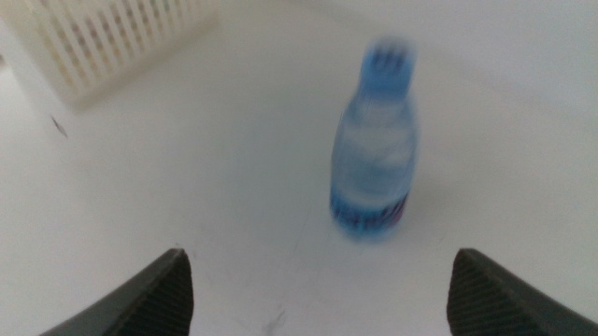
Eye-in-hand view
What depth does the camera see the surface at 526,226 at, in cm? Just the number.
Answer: 39.1
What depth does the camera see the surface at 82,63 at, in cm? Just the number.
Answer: 45.9
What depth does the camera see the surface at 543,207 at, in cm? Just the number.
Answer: 40.4
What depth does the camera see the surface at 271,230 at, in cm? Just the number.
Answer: 39.3
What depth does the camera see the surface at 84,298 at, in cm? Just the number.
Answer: 35.7
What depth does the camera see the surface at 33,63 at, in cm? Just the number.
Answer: 41.6
